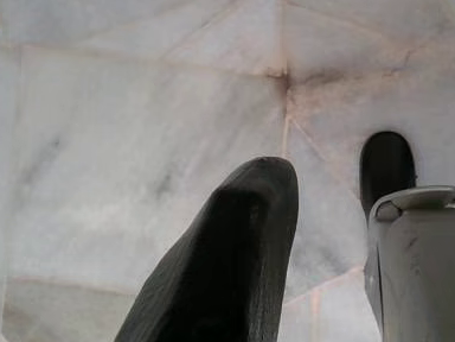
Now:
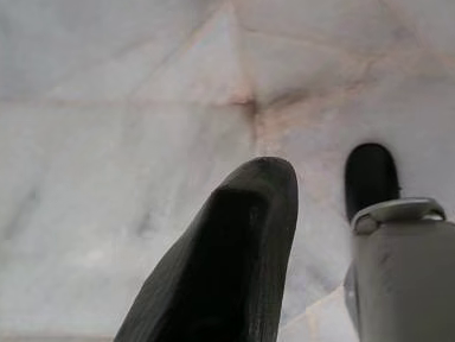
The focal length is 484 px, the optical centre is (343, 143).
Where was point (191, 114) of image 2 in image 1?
[224, 81]
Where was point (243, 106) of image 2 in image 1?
[276, 79]
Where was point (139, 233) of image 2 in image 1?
[157, 193]
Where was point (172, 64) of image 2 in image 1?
[211, 29]
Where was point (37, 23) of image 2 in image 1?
out of view
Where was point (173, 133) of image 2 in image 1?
[204, 98]
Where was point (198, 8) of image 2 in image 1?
out of view
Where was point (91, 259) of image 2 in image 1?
[107, 213]
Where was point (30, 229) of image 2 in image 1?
[50, 176]
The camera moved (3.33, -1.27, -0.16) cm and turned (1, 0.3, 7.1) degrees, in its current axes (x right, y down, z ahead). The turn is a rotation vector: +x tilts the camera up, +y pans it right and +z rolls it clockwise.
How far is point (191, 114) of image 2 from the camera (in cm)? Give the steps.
In image 1: (224, 81)
Lens distortion: small
Corrected for the turn = (224, 81) rotated by (-1, -0.3, -7.1) degrees = (215, 105)
Parallax in x = 215 - 191 = 24 px
Pixels from centre = 215 - 343 = -128 px
Depth = (focal length × move right - pixels from centre × move ahead) / parallax = (484 × 3.33 - (-128) × (-0.16)) / 24 = (1611.72 - 20.48) / 24 = 1591.24 / 24 = 66.3 cm
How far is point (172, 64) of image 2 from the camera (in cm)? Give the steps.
In image 1: (211, 29)
Lens distortion: small
Corrected for the turn = (211, 29) rotated by (-1, -0.3, -7.1) degrees = (196, 55)
Parallax in x = 196 - 172 = 24 px
Pixels from centre = 196 - 343 = -147 px
Depth = (focal length × move right - pixels from centre × move ahead) / parallax = (484 × 3.33 - (-147) × (-0.16)) / 24 = (1611.72 - 23.52) / 24 = 1588.2 / 24 = 66.2 cm
